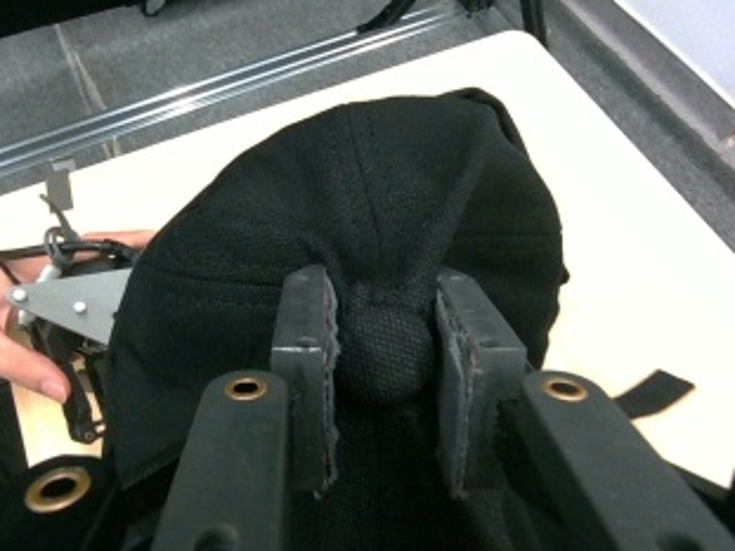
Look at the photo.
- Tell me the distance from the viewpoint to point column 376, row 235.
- 109mm.
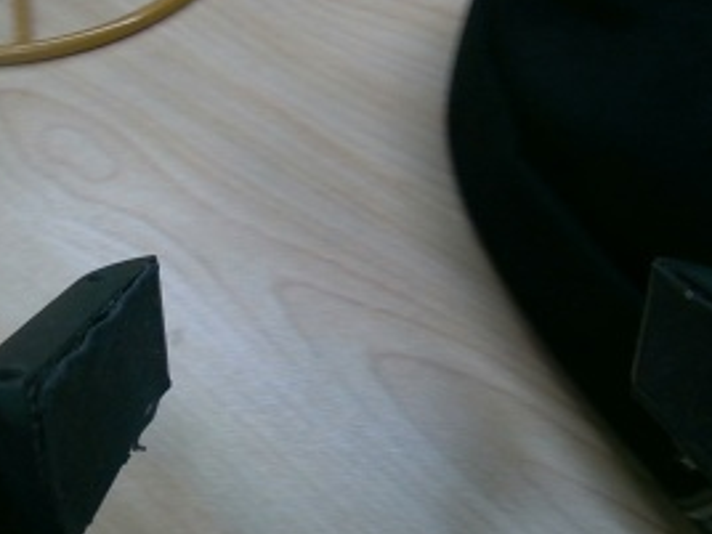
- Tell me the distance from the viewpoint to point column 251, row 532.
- 118mm.
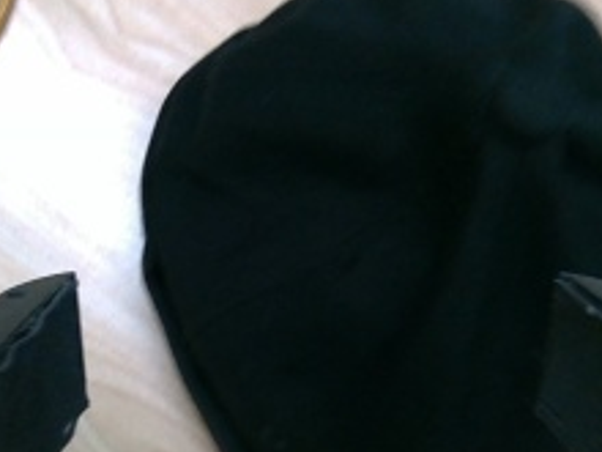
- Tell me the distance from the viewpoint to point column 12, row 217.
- 221mm.
